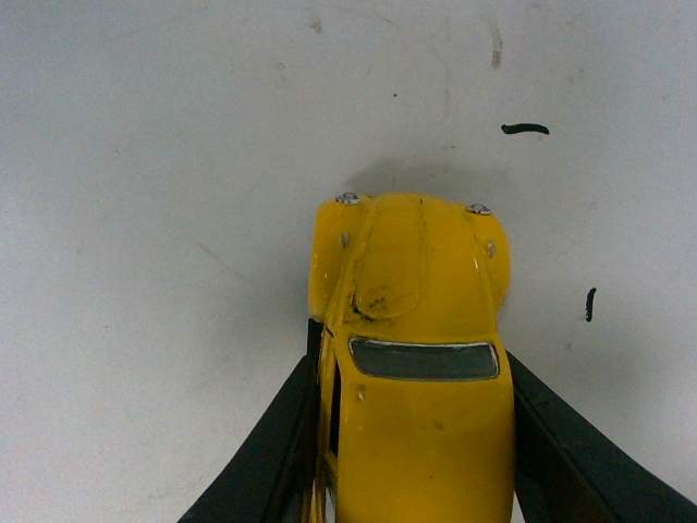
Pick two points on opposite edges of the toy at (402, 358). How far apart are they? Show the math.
True size: about 3.6 cm
Opposite edges: (320, 359), (506, 357)
Size in the image = sqrt((506 - 320)^2 + (359 - 357)^2) = 186 px
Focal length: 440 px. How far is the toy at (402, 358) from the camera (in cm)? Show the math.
Depth = focal length * true size / size in the image = 440 * 3.6 / 186 = 8.5 cm
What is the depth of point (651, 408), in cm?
12.6
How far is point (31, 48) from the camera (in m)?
0.108
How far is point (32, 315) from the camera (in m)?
0.105
